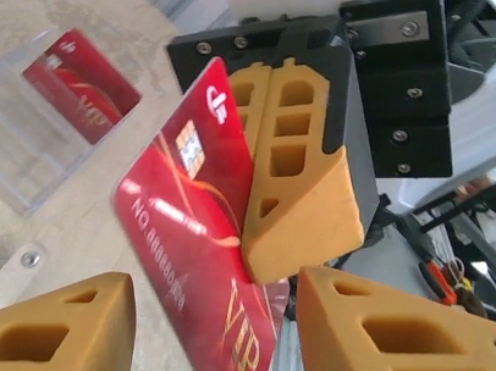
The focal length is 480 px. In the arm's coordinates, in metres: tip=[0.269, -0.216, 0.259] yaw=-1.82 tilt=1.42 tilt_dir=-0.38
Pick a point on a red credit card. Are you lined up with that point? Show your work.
Red credit card: at (181, 198)
Going straight down, the gripper lands at: (194, 299)
Offset right in the picture: about -0.012 m
Offset up in the picture: about 0.012 m
Picture right, in the arm's axes = (cos(yaw), sin(yaw)) = (cos(-1.82), sin(-1.82)) = (-0.247, -0.969)
Picture up, in the arm's axes = (-sin(yaw), cos(yaw)) = (0.969, -0.247)
Move = offset right * picture right + offset up * picture up = -0.012 * (-0.247, -0.969) + 0.012 * (0.969, -0.247) = (0.015, 0.009) m
New position = tip + move = (0.269, -0.216) + (0.015, 0.009) = (0.284, -0.207) m
Distance to move = sqrt(0.015^2 + 0.009^2) = 0.017 m
Lined up (within 0.02 m)? 0.017 < 0.02, so yes
